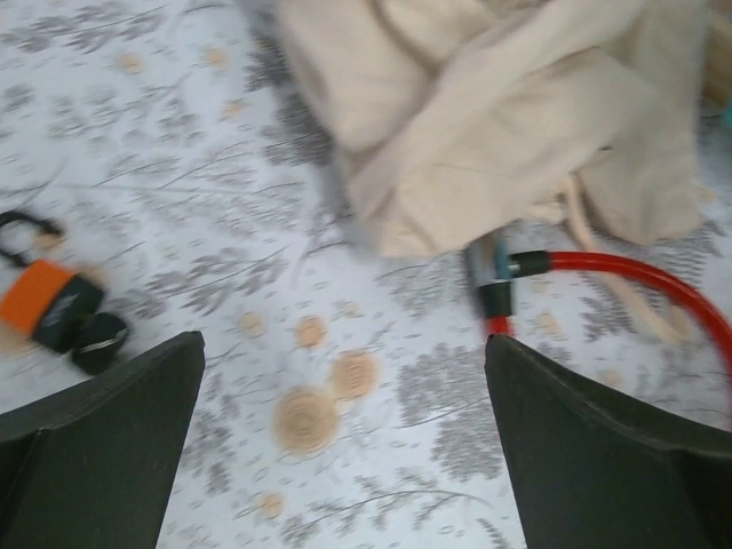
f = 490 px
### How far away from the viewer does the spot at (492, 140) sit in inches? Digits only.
11.7

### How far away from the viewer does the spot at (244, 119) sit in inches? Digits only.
13.5

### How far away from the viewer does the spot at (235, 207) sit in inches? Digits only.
12.8

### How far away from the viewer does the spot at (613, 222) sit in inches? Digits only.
13.9

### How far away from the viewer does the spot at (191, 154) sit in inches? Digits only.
12.9

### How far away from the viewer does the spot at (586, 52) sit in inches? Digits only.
13.0

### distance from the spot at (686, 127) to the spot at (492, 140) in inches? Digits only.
7.7

